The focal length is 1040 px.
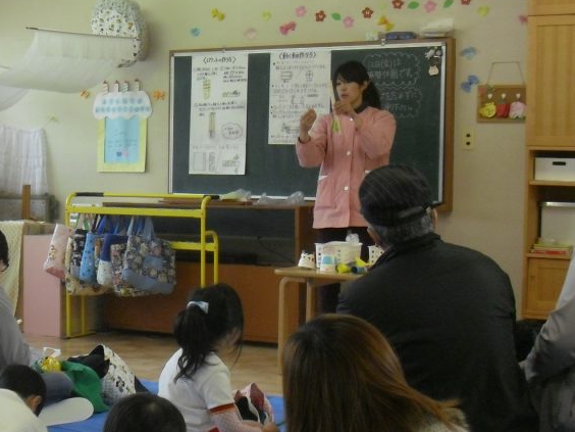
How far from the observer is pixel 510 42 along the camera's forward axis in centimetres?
633

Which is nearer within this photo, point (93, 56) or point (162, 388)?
point (162, 388)

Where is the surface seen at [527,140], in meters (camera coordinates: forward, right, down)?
(5.84, 1.31, -0.41)

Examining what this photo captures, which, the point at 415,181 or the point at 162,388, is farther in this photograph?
the point at 162,388

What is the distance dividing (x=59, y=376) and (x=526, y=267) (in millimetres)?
2670

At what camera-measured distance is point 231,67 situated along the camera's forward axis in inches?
282

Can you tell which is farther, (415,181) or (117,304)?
(117,304)

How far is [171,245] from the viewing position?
263 inches

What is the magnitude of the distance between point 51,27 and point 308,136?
3.15 m

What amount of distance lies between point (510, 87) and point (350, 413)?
5.11 meters

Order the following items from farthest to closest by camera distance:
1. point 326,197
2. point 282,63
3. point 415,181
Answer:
1. point 282,63
2. point 326,197
3. point 415,181

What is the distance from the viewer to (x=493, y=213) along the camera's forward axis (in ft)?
21.1

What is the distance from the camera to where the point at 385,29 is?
262 inches

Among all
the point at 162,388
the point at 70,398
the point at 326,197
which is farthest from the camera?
the point at 326,197

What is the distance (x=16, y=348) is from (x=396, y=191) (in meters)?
1.92

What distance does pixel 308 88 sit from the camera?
6.89 meters

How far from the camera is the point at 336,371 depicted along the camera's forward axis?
1.49 meters

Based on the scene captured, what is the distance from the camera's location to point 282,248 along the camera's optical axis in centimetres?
684

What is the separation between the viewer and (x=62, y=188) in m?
7.95

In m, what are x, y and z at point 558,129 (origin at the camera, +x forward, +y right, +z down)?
(5.79, 1.46, -0.47)

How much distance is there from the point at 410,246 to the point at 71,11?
5.59 metres

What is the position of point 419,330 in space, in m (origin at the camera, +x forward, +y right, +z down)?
(2.79, 0.35, 0.30)

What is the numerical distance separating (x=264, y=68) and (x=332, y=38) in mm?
516
